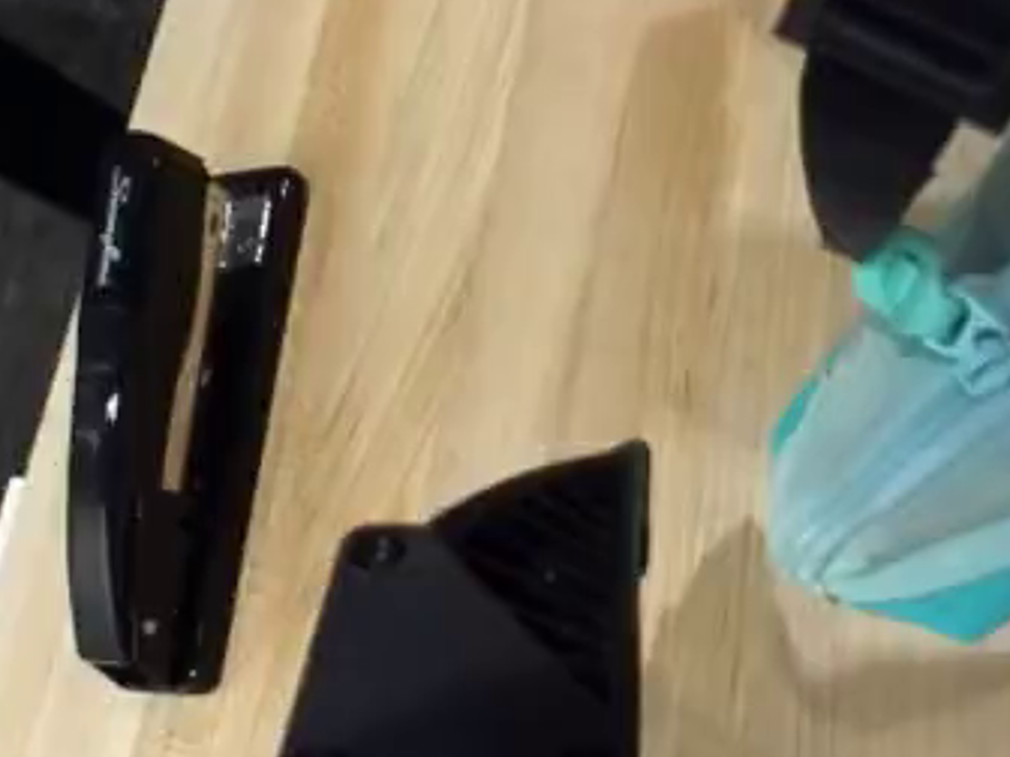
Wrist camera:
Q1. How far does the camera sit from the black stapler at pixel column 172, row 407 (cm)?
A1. 35.3 centimeters

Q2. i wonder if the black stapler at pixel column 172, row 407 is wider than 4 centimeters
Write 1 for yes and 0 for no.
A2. 1

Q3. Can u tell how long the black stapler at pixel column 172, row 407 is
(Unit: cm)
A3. 16.8 centimeters

